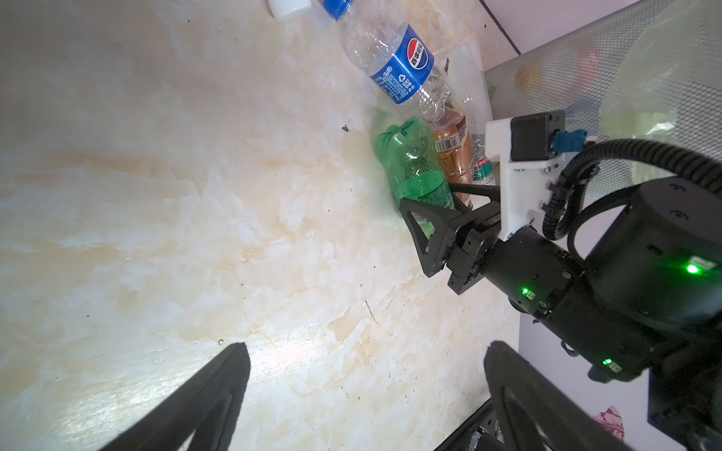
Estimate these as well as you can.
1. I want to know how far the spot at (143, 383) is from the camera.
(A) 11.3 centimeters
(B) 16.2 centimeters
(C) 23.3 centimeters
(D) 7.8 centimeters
(B)
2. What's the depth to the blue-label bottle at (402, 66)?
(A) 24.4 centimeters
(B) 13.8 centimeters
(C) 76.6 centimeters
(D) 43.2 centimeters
(A)
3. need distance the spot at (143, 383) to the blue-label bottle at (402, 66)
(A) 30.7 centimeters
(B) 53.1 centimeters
(A)
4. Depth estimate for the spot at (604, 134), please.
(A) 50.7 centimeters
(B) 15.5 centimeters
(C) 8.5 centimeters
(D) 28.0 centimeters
(D)
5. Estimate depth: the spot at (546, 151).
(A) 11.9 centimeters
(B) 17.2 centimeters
(B)
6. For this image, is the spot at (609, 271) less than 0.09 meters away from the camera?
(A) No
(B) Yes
(A)
